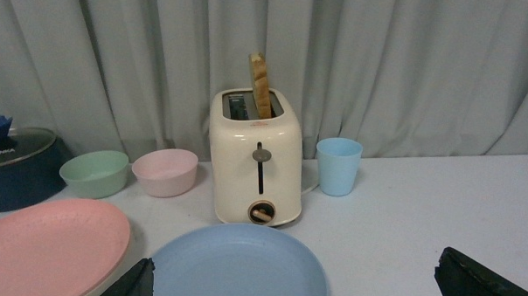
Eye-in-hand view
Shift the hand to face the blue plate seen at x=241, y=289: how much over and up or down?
Left by 23 mm; down by 256 mm.
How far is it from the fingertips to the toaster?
Approx. 353 mm.
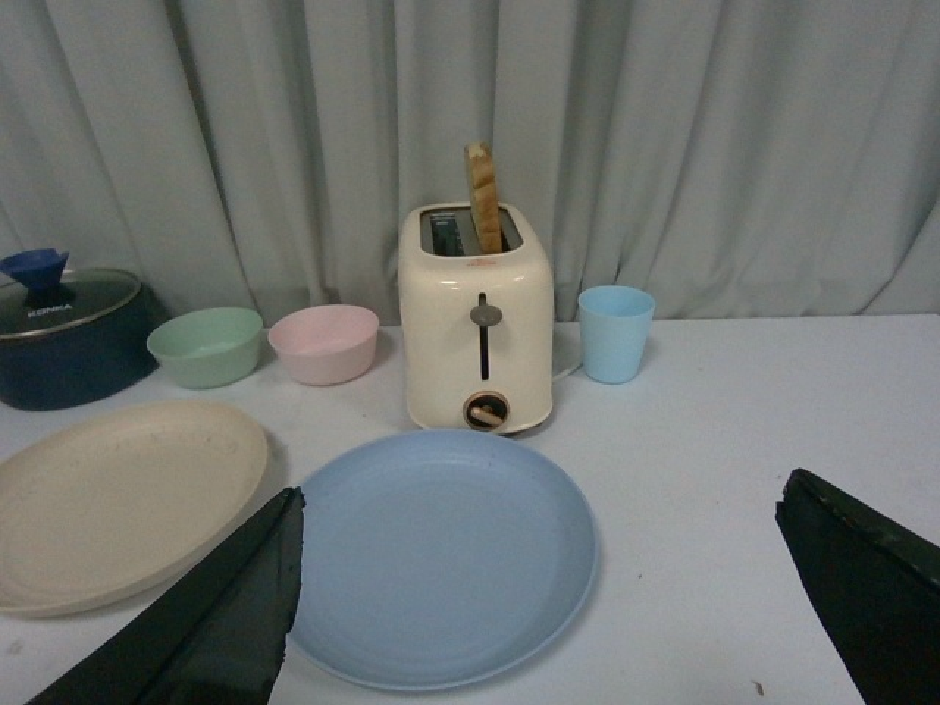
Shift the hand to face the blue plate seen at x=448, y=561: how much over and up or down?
Left by 24 mm; down by 257 mm.
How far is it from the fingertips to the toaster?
Approx. 353 mm.
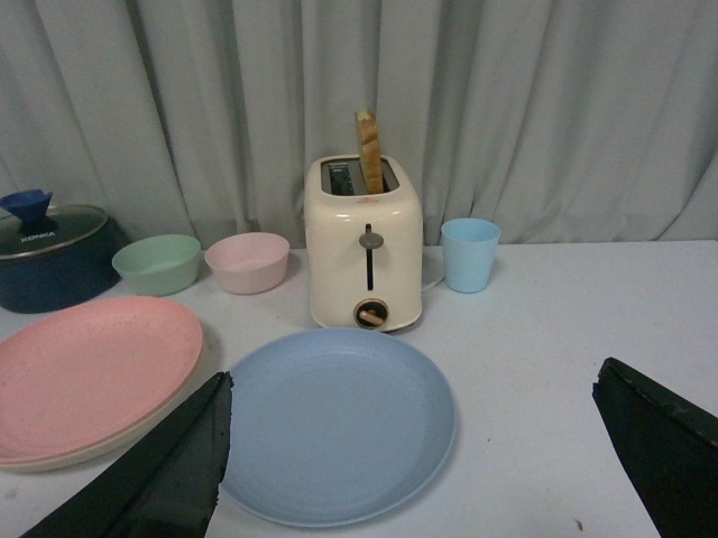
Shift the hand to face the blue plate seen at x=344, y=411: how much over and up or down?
Left by 23 mm; down by 257 mm.
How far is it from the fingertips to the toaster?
Approx. 354 mm.
